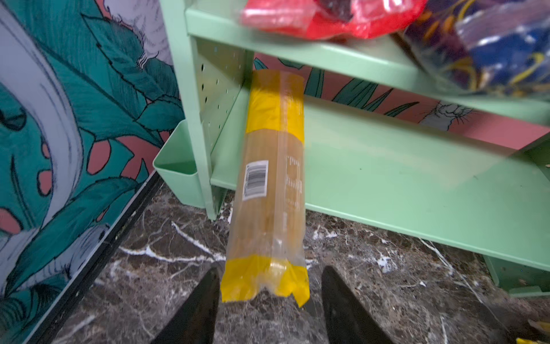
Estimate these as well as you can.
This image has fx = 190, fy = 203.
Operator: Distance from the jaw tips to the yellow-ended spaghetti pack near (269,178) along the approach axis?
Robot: 10.2 cm
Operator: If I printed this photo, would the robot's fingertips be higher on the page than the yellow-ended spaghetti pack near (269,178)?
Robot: no
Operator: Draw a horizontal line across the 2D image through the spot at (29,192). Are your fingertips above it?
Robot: no
